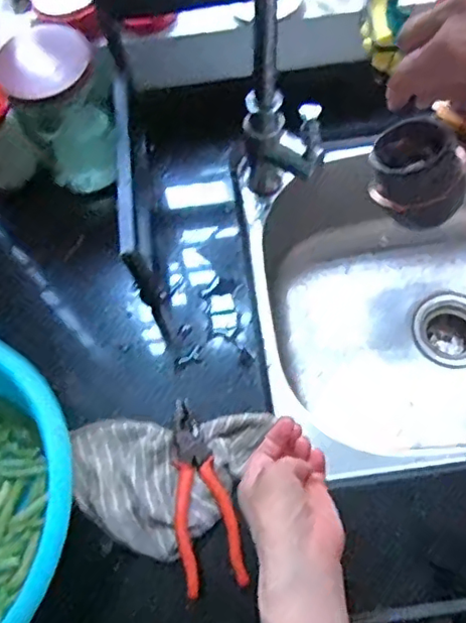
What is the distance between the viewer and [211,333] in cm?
65.6

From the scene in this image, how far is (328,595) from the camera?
0.365m

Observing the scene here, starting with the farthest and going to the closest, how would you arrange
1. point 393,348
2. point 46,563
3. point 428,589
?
point 393,348 > point 428,589 > point 46,563

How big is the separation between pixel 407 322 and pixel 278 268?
20.4cm

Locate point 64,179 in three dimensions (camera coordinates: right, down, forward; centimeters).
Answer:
(-19.8, -15.4, 70.3)

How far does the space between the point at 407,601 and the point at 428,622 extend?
0.077 ft

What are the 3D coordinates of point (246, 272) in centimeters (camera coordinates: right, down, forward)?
(1.5, -4.4, 67.3)

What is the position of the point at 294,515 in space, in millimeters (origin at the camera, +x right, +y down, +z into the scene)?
(41, 136, 393)

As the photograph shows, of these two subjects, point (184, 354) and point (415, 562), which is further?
point (184, 354)

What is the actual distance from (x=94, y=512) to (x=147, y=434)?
86 millimetres

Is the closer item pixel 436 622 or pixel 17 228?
pixel 436 622

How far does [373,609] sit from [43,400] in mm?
341

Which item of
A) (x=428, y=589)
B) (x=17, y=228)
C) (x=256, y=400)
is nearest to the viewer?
(x=428, y=589)

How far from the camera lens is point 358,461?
0.602m

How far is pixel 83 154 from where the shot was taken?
692 millimetres

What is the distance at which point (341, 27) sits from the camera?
2.115ft

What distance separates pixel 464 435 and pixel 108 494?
1.557 feet

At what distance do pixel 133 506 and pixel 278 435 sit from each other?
0.171 meters

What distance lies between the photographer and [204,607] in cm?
56.2

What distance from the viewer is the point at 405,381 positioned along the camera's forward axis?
0.818 m

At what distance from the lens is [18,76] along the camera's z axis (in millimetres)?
589

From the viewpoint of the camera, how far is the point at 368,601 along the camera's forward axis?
0.523m

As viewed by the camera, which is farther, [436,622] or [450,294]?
[450,294]
